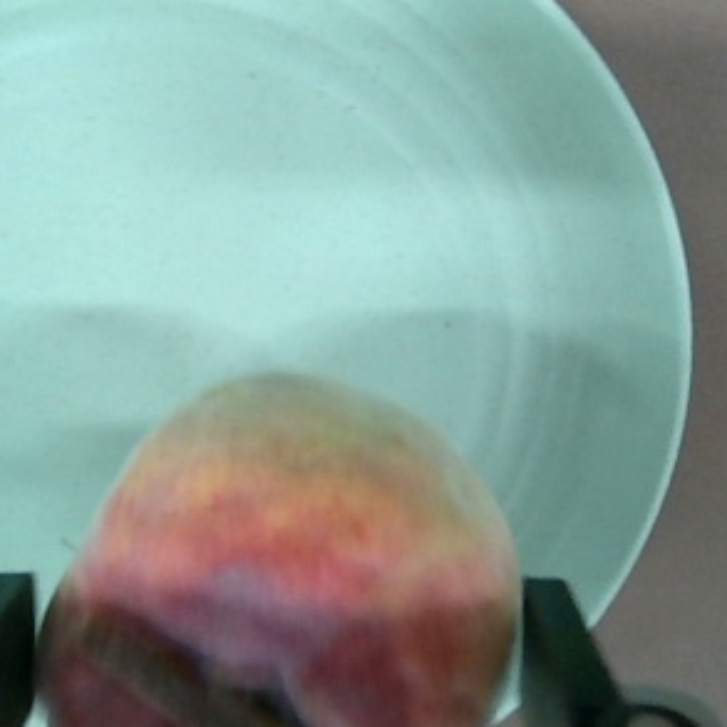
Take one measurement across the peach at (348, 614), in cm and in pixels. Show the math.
Actual span ~ 6.9 cm
Edge pixels: (48, 614), (514, 614)
Span in the image = 514 - 48 = 466 px
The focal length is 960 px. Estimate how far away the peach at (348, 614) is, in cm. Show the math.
Depth = focal length * actual span / span in the image = 960 * 6.9 / 466 = 14.2 cm
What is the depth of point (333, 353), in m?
0.205
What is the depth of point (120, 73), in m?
0.183
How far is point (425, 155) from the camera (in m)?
0.193
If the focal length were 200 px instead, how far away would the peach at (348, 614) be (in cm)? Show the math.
Depth = focal length * actual span / span in the image = 200 * 6.9 / 466 = 3.0 cm
